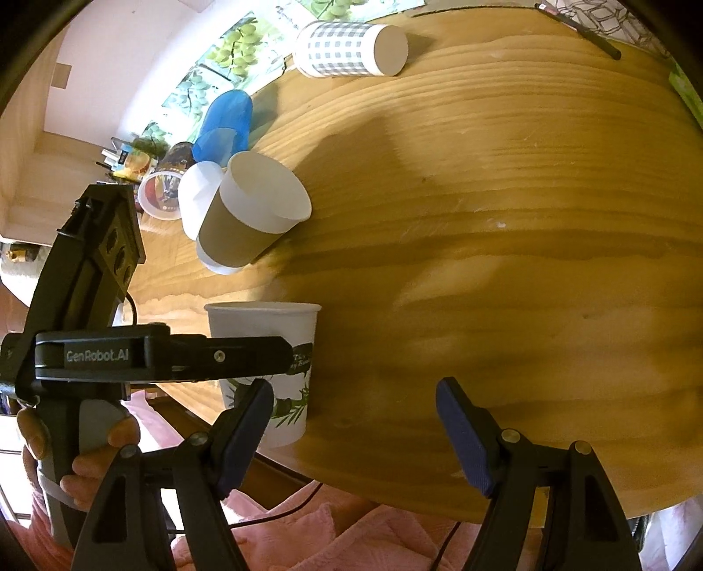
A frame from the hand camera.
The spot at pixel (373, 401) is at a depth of 16.0 centimeters.
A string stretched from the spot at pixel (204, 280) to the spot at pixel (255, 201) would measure 16.9 centimeters.
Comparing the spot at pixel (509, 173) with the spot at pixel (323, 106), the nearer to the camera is the spot at pixel (509, 173).
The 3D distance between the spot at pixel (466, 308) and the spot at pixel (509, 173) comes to 8.7 centimeters.
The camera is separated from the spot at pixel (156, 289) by 37.0 centimeters.
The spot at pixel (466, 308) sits 13.8 centimeters from the camera.
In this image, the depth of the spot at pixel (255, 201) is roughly 14.7 centimeters.
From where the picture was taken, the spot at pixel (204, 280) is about 27.2 centimeters away.
